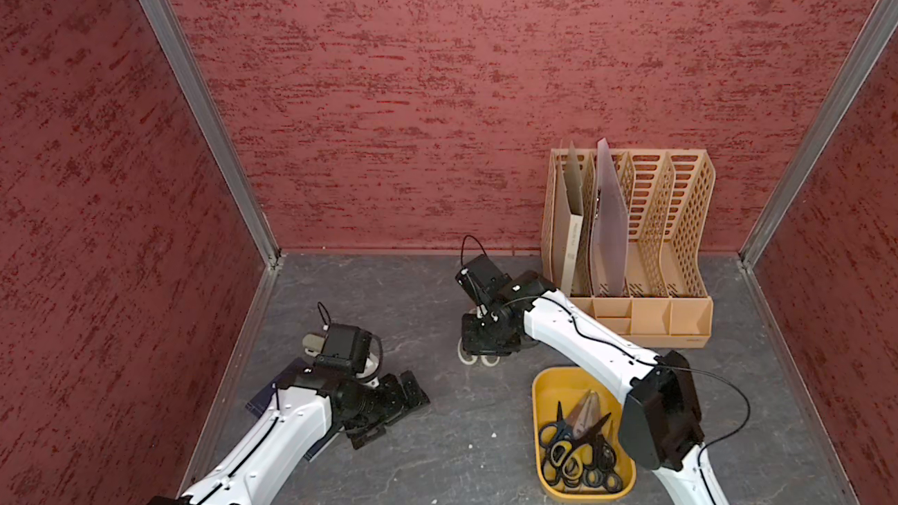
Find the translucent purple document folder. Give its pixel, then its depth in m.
(610, 269), 1.190 m
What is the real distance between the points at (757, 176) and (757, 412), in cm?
51.1
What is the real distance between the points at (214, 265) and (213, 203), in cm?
12.9
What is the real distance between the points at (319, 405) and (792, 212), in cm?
106.9
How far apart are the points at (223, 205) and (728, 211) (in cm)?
113.4
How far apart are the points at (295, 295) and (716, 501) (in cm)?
94.2
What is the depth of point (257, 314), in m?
1.17
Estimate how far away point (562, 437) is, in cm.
90.9
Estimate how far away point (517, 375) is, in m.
1.02
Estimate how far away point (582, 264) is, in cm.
95.4
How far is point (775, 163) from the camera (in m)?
1.07
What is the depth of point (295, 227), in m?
1.22
